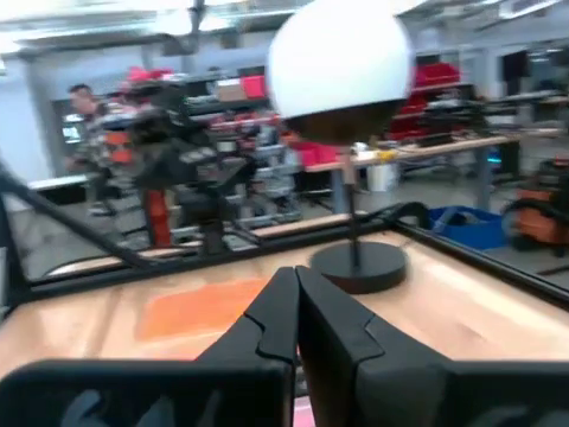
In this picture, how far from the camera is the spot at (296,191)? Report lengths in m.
The spot at (296,191) sits about 2.512 m away.
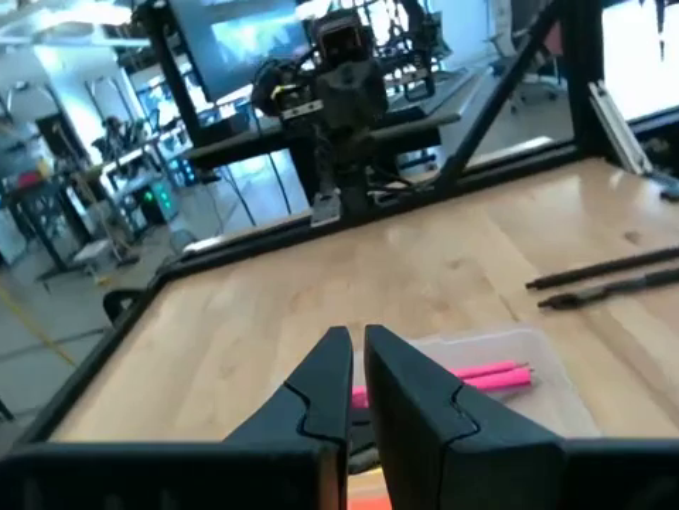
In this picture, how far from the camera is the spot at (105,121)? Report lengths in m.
The spot at (105,121) sits about 4.599 m away.
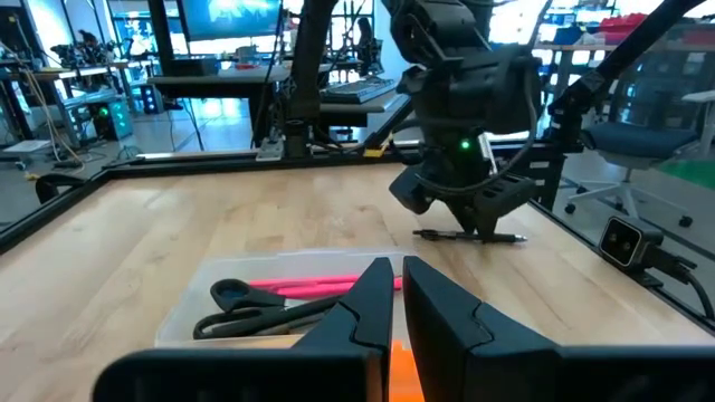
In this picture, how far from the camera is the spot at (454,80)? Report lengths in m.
The spot at (454,80) sits about 0.350 m away.
